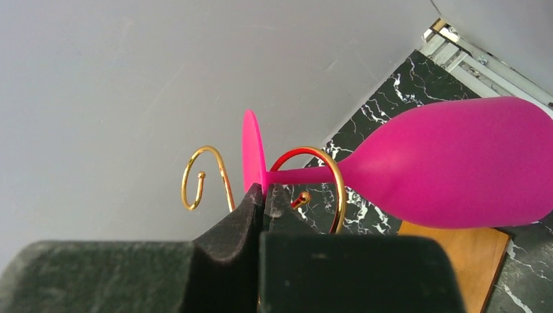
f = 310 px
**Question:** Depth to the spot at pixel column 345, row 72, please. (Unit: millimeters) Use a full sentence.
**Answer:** The spot at pixel column 345, row 72 appears at a camera distance of 489 millimeters.

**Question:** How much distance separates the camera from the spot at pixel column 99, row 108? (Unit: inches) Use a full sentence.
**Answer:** The distance from the camera to the spot at pixel column 99, row 108 is 15.5 inches.

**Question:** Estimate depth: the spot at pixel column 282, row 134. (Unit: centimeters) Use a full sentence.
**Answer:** The spot at pixel column 282, row 134 appears at a camera distance of 53.9 centimeters.

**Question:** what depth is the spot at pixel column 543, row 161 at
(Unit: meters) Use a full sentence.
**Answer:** The spot at pixel column 543, row 161 lies at roughly 0.160 meters from the camera.

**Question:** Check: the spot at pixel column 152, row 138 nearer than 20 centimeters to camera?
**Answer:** no

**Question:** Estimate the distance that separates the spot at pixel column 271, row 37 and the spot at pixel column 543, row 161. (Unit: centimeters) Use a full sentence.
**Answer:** The distance from the spot at pixel column 271, row 37 to the spot at pixel column 543, row 161 is 32.8 centimeters.

